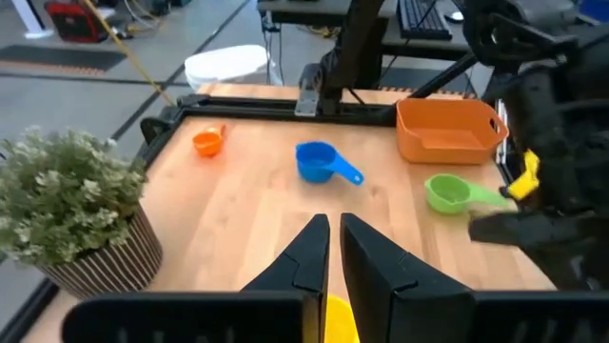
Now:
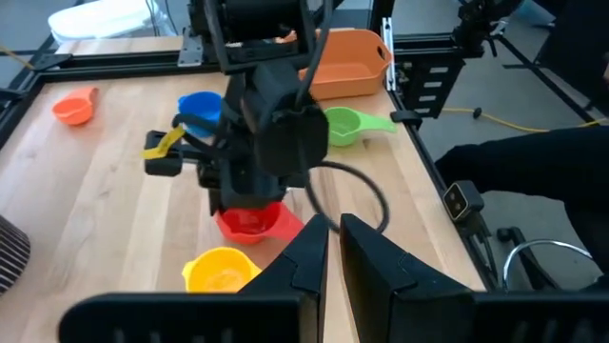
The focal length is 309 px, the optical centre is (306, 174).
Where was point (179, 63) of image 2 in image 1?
[296, 112]
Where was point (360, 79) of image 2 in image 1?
[470, 149]
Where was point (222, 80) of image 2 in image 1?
[330, 132]
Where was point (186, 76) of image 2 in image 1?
[297, 124]
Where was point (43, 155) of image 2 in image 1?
[178, 177]
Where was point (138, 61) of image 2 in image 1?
[260, 106]
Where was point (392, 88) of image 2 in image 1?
[501, 161]
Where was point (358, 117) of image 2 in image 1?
[467, 188]
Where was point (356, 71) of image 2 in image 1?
[463, 139]
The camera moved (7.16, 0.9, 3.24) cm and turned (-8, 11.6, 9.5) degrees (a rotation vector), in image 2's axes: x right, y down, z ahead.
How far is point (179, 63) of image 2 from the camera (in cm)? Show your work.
In image 1: (296, 112)
Lens distortion: small
With the camera's turn undone = (296, 112) rotated by (8, -11.6, -9.5) degrees = (216, 71)
Disparity in x = 216 - 179 = 37 px
Pixels from centre = 216 - 306 = -90 px
Depth = (focal length × move right - pixels from centre × move ahead) / disparity = (309 × 7.16 - (-90) × 3.24) / 37 = (2212.44 - (-291.6)) / 37 = 2504.04 / 37 = 67.7 cm
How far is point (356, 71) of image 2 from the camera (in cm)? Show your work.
In image 1: (463, 139)
Lens distortion: small
With the camera's turn undone = (463, 139) rotated by (8, -11.6, -9.5) degrees = (384, 79)
Disparity in x = 384 - 356 = 28 px
Pixels from centre = 384 - 306 = 78 px
Depth = (focal length × move right - pixels from centre × move ahead) / disparity = (309 × 7.16 - 78 × 3.24) / 28 = (2212.44 - 252.72) / 28 = 1959.72 / 28 = 70.0 cm
